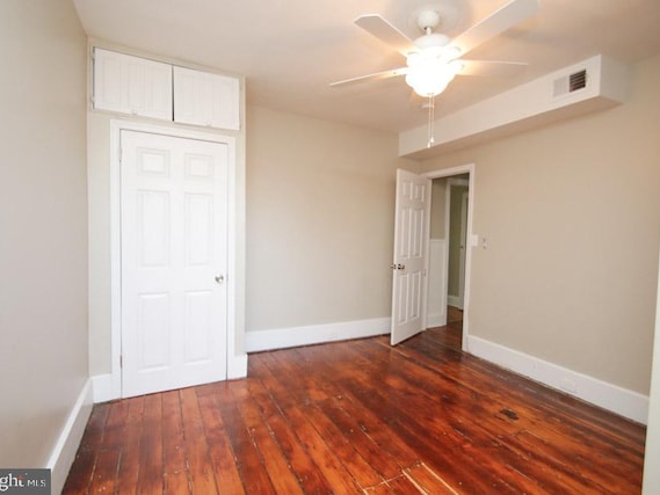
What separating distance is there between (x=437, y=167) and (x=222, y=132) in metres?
2.75

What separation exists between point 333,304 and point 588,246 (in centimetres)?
267

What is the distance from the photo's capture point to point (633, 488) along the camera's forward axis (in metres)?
1.67

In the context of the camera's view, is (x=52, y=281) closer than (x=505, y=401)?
Yes

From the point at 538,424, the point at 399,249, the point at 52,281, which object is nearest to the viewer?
the point at 52,281

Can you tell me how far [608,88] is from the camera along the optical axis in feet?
7.60

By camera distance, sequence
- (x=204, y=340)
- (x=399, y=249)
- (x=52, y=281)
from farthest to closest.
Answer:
(x=399, y=249)
(x=204, y=340)
(x=52, y=281)

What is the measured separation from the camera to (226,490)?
1.69 m

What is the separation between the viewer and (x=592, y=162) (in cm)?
261

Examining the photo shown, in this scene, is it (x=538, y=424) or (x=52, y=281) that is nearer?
(x=52, y=281)

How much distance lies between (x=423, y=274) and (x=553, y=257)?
1.73m

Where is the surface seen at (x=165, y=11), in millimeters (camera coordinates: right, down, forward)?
(-1036, -1495, 2092)

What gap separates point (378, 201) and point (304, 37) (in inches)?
93.3

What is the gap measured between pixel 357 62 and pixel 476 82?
1062 millimetres

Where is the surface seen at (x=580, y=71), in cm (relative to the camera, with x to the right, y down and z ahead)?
(190, -134, 238)

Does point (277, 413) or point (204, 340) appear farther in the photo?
point (204, 340)

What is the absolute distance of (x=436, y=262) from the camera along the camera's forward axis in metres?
4.72

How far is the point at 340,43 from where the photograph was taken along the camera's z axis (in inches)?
91.6

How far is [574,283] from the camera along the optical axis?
9.01 feet

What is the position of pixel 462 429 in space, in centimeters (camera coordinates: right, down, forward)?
(92, 126, 222)

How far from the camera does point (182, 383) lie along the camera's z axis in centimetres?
281

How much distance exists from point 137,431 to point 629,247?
3768 millimetres

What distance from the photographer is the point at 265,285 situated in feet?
12.2
